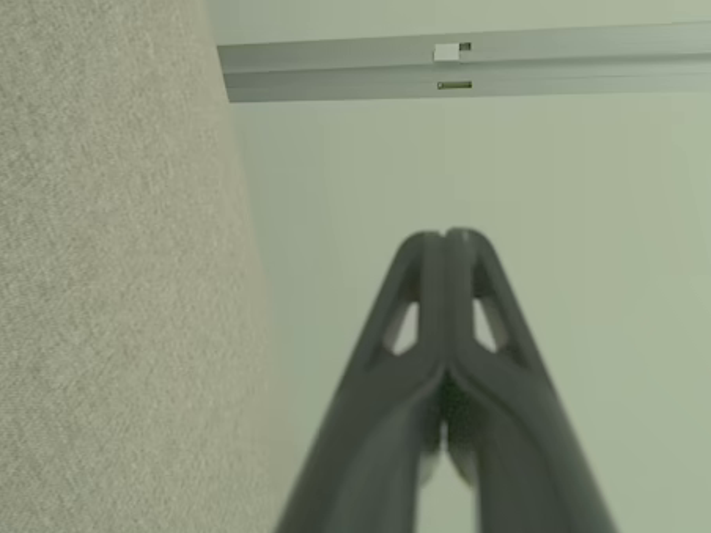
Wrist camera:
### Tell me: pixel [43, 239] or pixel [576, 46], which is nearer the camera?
Pixel [43, 239]

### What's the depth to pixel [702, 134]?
75.9 centimeters

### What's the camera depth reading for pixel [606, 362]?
93.2 centimeters

